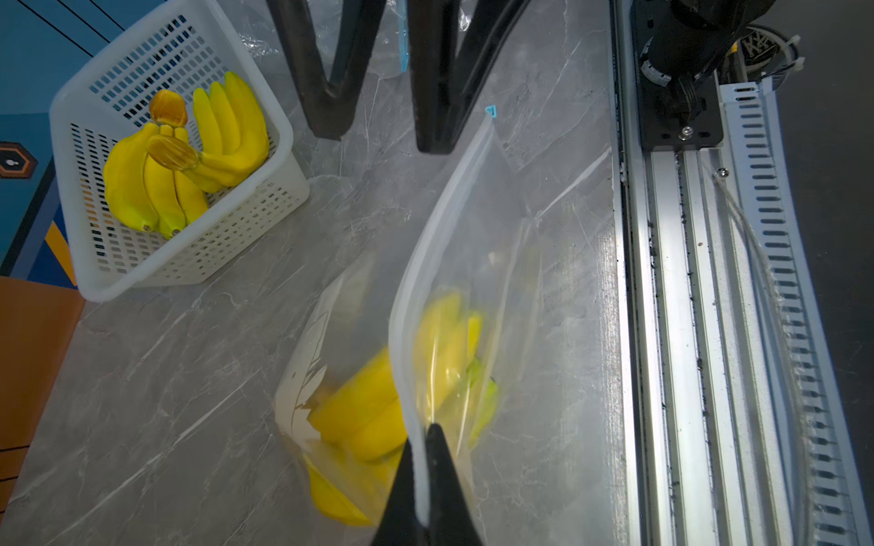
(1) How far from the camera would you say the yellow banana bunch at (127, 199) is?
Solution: 34 centimetres
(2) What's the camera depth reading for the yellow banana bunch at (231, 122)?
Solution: 41 centimetres
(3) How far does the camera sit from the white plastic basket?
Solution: 45 centimetres
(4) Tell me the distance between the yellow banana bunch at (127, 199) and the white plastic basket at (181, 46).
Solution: 26 centimetres
